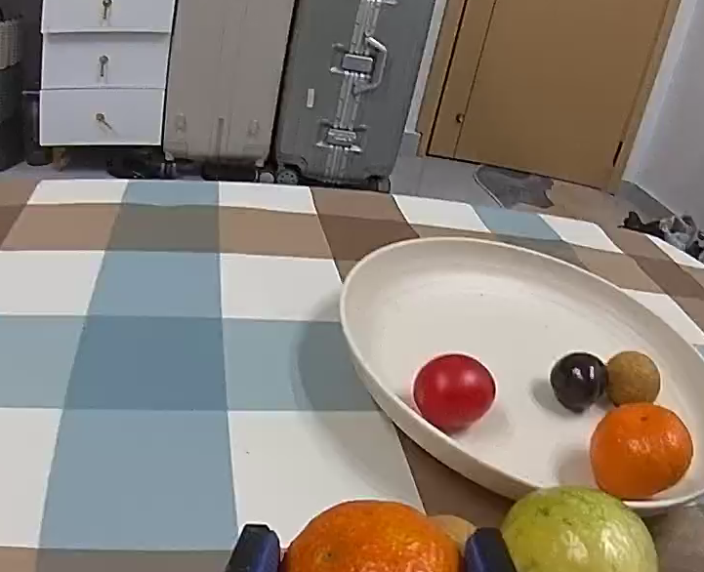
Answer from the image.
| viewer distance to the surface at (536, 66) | 8.2ft |
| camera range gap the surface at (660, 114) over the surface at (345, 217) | 7.2ft |
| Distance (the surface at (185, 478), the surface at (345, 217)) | 1.0ft |
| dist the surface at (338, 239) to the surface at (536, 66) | 7.9ft |
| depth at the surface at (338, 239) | 1.5ft |
